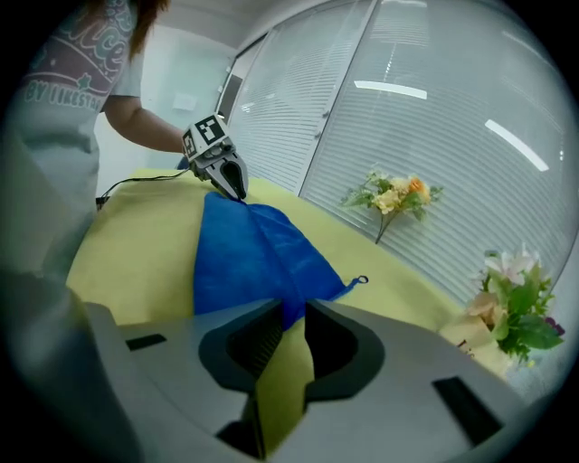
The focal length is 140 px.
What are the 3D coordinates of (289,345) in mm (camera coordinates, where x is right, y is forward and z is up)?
(-2, 93, -95)

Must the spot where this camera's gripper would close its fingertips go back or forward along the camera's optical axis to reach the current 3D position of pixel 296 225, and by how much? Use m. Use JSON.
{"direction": "forward", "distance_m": 0.206}

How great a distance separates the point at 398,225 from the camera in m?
0.362

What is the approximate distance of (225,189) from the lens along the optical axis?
10.97 inches

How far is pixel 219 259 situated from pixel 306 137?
24.27 inches

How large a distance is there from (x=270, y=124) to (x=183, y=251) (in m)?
0.856

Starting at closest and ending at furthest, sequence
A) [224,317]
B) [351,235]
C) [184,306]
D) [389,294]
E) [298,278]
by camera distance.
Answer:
1. [224,317]
2. [184,306]
3. [298,278]
4. [389,294]
5. [351,235]

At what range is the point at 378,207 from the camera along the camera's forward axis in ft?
1.101

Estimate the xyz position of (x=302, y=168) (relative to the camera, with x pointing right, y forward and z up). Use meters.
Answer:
(0.048, 0.569, 0.275)

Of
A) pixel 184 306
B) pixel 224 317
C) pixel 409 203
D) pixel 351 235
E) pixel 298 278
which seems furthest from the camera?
pixel 351 235

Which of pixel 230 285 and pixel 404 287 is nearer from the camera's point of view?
pixel 230 285

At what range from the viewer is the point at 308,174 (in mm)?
561

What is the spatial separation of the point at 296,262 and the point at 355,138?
493mm

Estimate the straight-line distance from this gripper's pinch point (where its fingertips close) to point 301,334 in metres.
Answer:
0.044

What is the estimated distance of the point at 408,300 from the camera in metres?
0.188

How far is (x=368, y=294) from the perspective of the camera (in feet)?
0.583

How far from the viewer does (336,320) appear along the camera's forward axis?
66mm

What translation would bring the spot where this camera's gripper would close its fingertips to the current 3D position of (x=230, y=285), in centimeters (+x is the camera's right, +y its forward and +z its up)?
(-5.4, 1.7, -0.1)

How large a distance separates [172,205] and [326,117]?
0.603 metres

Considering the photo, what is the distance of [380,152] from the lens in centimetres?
36.5

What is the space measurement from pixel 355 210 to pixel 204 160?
468 mm

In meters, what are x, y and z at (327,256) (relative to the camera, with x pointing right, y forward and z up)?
(0.065, 0.240, -0.046)

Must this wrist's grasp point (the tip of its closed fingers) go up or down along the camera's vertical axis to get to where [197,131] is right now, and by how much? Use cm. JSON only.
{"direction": "up", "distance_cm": 24.1}

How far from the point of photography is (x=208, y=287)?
0.384 feet

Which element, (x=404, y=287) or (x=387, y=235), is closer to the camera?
(x=404, y=287)

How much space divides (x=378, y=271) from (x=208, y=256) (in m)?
0.300

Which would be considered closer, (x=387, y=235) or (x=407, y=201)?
(x=407, y=201)
